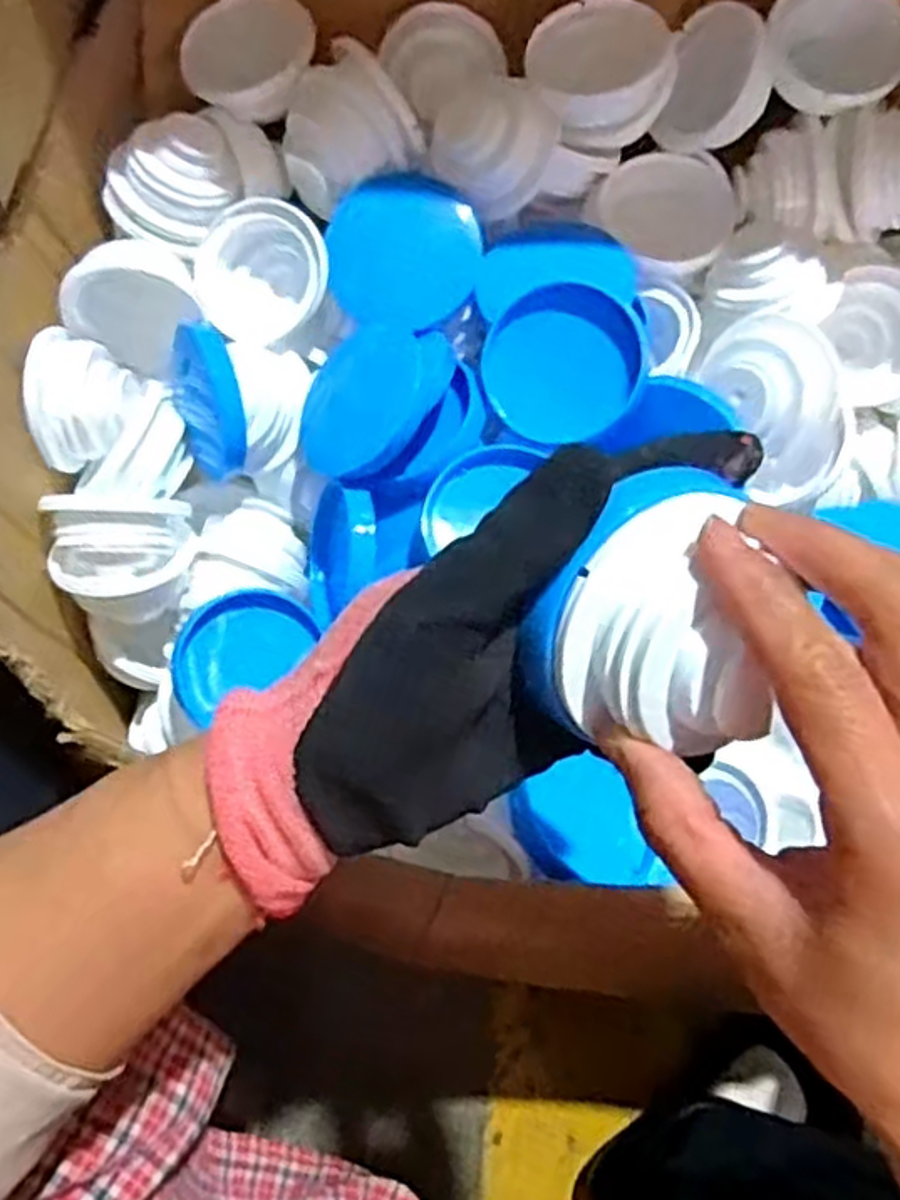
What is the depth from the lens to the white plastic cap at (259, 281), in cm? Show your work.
Edges: (259, 197), (259, 345)
True span parallel to the image plane: about 8.1 cm
Span in pixels = 345 - 197 = 148 px
Focal length: about 980 px
Distance from the camera = focal length * true span / span in pixels = 980 * 8.1 / 148 = 53.6 cm
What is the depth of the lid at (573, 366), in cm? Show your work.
Edges: (479, 366), (647, 366)
True span parallel to the image plane: about 8.5 cm
Span in pixels = 647 - 479 = 168 px
Distance from the camera = focal length * true span / span in pixels = 980 * 8.5 / 168 = 49.6 cm
